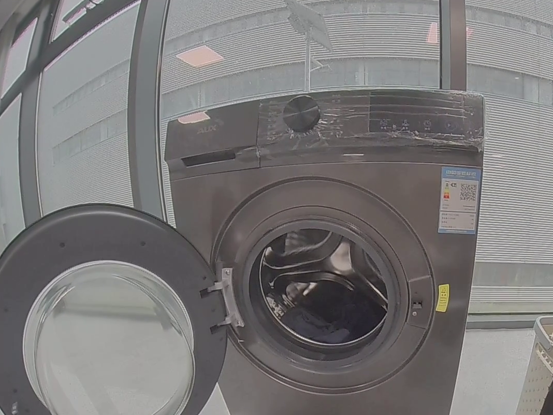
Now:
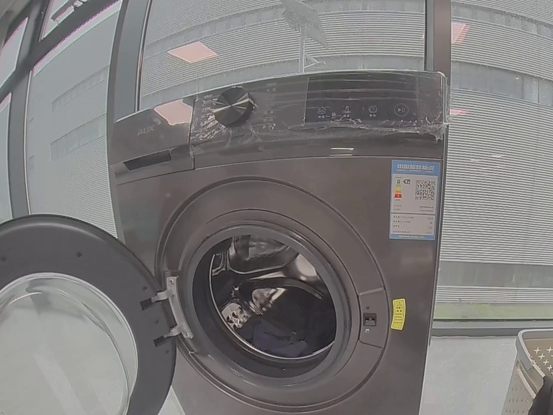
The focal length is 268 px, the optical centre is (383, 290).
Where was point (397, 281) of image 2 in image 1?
[442, 269]
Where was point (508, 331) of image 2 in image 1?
[518, 324]
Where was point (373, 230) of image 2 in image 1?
[424, 225]
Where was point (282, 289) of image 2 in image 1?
[314, 283]
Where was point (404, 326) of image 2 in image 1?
[447, 309]
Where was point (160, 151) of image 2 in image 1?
[222, 150]
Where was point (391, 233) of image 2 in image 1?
[439, 228]
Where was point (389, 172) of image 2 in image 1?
[439, 176]
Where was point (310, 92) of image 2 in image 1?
[372, 106]
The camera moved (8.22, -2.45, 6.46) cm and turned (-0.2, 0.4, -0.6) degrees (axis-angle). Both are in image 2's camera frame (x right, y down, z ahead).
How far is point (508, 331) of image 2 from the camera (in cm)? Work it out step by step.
In image 1: (518, 324)
Lens distortion: too large to triangulate
Estimated depth ≈ 125.8 cm
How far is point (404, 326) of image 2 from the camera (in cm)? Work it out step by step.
In image 1: (447, 309)
Lens distortion: small
With the camera's turn undone = (447, 309) rotated by (0.2, -0.4, 0.6) degrees = (445, 309)
Shift in x = 445 - 404 = 41 px
Pixels from centre = 445 - 383 = 62 px
Depth = (focal length * move right - pixels from centre * move ahead) / shift = (268 * 8.22 - 62 * 6.46) / 41 = (2202.96 - 400.52) / 41 = 1802.44 / 41 = 44.0 cm
